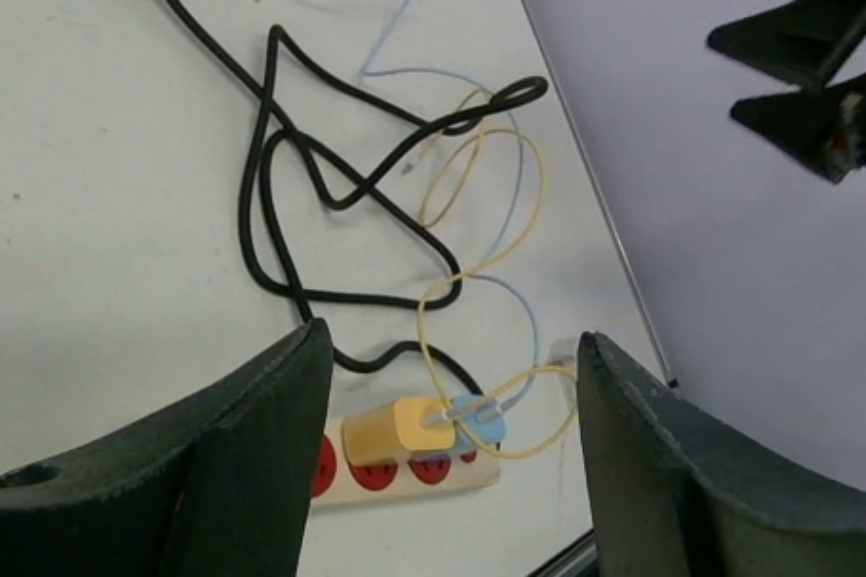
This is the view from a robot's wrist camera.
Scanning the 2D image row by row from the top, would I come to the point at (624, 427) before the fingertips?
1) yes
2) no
2)
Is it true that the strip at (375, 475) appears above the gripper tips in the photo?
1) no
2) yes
1)
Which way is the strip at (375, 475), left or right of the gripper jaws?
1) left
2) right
1)
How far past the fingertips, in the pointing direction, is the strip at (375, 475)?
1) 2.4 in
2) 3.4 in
2)
